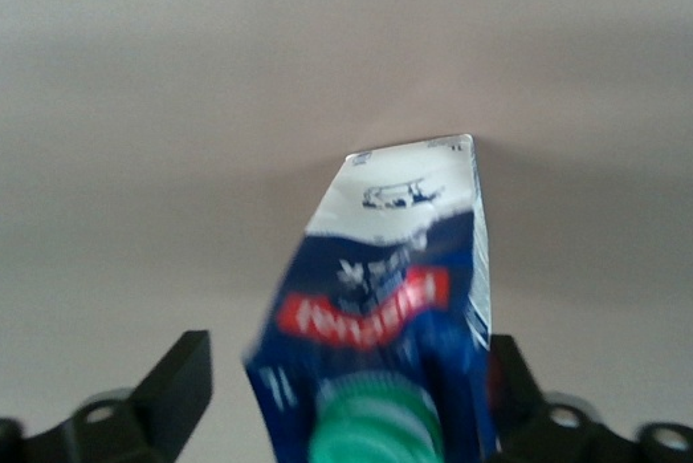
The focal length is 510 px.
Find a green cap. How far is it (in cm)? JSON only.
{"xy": [376, 433], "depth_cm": 13.1}
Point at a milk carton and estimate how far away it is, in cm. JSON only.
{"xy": [391, 307], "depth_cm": 16.3}
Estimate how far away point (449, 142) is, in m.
0.286
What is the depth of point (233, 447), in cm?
40.0
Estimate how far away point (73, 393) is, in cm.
39.5
